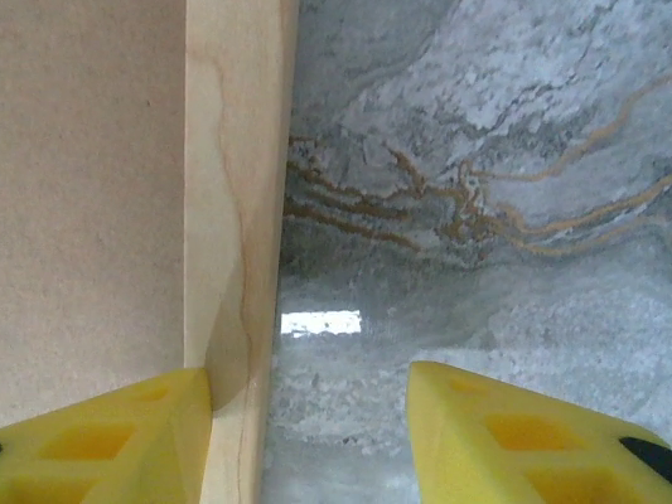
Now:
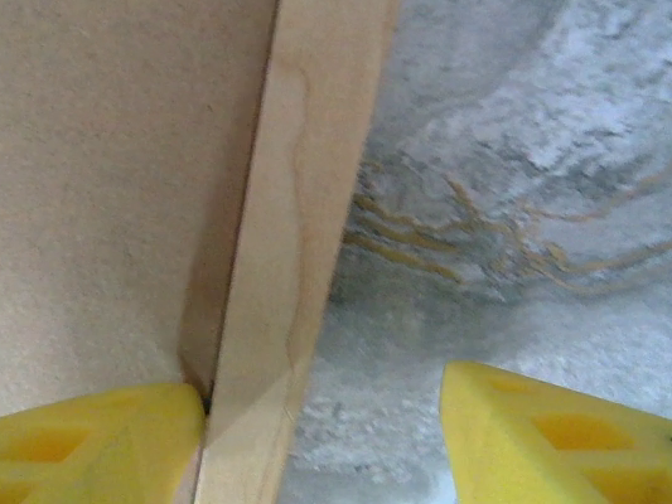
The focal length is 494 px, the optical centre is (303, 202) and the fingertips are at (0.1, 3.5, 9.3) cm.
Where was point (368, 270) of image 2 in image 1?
[325, 242]
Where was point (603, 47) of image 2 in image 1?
[526, 0]
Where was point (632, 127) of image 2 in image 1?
[572, 79]
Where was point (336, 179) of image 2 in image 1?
[259, 157]
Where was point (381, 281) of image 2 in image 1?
[339, 252]
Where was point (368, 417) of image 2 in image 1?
[348, 388]
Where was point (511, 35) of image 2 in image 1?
[429, 1]
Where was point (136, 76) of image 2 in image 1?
[84, 81]
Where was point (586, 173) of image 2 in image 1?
[531, 130]
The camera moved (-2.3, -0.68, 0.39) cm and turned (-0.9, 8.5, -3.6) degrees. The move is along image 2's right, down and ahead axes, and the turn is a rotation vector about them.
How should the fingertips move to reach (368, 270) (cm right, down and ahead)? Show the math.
Match in image 1: (325, 242)
Lens distortion: small
Corrected for the turn = (325, 242) rotated by (0.9, -8.5, 3.6) degrees = (249, 233)
Shift in x = 249 - 368 = -119 px
Pixels from centre = 249 - 303 = -54 px
Depth = (focal length * move right - pixels from centre * move ahead) / shift = (494 * (-2.3) - (-54) * 0.39) / (-119) = (-1136.2 - (-21.06)) / (-119) = -1115.14 / (-119) = 9.4 cm
Right of the camera = (x - centre x) * depth / focal length = (368 - 303) * 9.4 / 494 = 1.2 cm
Down from the camera = (y - centre y) * depth / focal length = (270 - 202) * 9.4 / 494 = 1.3 cm
Offset = (right, down, depth) - fingertips = (1.2, 1.3, 9.4) - (0.1, 3.5, 9.3) = (1.1, -2.2, 0.1) cm
Between the fingers? no
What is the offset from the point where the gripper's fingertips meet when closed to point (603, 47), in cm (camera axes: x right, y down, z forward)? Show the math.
Match in image 1: (526, 0)
Lens distortion: small
Corrected for the turn = (526, 0) rotated by (0.9, -8.5, 3.6) degrees = (455, 14)
Shift in x = 455 - 603 = -148 px
Pixels from centre = 455 - 303 = 152 px
Depth = (focal length * move right - pixels from centre * move ahead) / shift = (494 * (-2.3) - 152 * 0.39) / (-148) = (-1136.2 - 59.28) / (-148) = -1195.48 / (-148) = 8.1 cm
Right of the camera = (x - centre x) * depth / focal length = (603 - 303) * 8.1 / 494 = 4.9 cm
Down from the camera = (y - centre y) * depth / focal length = (47 - 202) * 8.1 / 494 = -2.5 cm
Offset = (right, down, depth) - fingertips = (4.9, -2.5, 8.1) - (0.1, 3.5, 9.3) = (4.8, -6.0, -1.2) cm
Between the fingers? no
